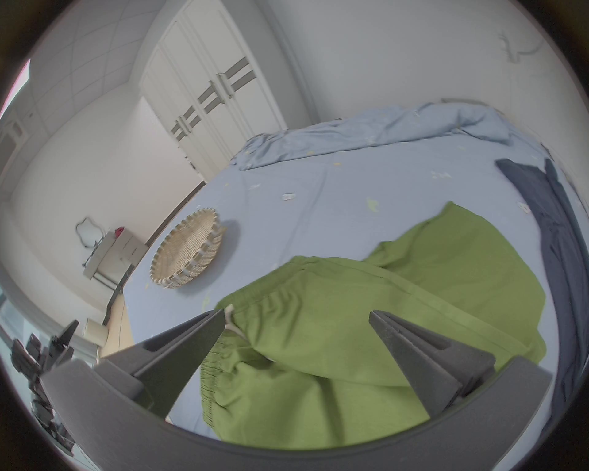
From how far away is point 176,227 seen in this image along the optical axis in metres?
0.483

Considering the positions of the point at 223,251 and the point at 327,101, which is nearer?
the point at 223,251

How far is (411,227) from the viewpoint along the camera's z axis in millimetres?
237

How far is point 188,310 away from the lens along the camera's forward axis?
0.313 metres

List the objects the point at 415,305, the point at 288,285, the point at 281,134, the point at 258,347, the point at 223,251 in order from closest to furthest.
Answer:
the point at 415,305, the point at 258,347, the point at 288,285, the point at 223,251, the point at 281,134

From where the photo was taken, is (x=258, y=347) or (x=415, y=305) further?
(x=258, y=347)

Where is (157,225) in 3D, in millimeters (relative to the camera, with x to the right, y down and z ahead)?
(-2951, -221, 2778)

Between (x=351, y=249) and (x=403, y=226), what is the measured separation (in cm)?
10.4

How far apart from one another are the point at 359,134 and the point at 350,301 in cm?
57.8

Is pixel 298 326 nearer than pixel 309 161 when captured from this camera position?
Yes

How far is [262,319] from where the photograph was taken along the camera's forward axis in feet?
0.663

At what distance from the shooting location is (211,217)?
465mm

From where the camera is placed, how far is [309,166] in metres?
0.533

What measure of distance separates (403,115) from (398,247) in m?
0.589

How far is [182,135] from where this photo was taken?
146.8 centimetres

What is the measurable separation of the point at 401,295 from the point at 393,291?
0.011 metres

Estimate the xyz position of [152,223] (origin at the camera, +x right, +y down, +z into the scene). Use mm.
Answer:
(-2999, -254, 2655)

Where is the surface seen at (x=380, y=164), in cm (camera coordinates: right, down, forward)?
(24.3, -19.8, 38.8)

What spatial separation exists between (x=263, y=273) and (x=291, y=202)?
0.691 feet

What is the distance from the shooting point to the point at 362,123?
1.682 ft

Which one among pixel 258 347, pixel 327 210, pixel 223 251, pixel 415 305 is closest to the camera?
pixel 415 305

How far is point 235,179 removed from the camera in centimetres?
78.4

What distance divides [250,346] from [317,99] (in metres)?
1.749
